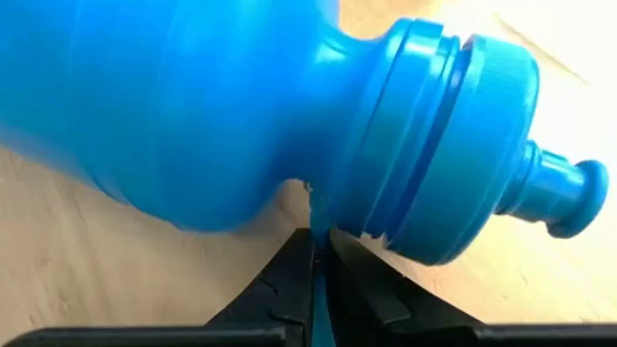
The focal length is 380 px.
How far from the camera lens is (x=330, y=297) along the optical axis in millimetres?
95

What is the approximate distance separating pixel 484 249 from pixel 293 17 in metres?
0.085

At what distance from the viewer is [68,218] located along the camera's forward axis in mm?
117

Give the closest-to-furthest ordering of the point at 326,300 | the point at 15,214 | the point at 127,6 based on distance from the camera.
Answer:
the point at 127,6, the point at 326,300, the point at 15,214

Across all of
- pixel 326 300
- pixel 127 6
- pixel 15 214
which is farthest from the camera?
pixel 15 214

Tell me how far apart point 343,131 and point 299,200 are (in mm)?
48

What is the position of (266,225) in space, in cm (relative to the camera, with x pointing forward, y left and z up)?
(11.6, 1.3, -1.6)

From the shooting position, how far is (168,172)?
75 millimetres

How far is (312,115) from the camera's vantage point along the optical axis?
76 mm

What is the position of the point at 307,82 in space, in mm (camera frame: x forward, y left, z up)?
(75, 0, 18)

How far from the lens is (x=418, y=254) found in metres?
0.080

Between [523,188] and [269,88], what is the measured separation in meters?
0.055

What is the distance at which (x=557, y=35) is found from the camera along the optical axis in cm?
14.2

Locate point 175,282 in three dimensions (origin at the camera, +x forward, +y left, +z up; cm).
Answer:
(10.9, 3.9, -3.2)

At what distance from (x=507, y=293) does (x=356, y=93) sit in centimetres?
7.6

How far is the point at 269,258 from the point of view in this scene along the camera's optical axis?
4.40 inches

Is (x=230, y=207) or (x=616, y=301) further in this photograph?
(x=616, y=301)

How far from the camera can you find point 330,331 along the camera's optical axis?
3.73 inches

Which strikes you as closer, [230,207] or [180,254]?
[230,207]

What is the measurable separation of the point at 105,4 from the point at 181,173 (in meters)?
0.033

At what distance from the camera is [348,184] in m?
0.077

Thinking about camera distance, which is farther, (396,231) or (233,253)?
(233,253)
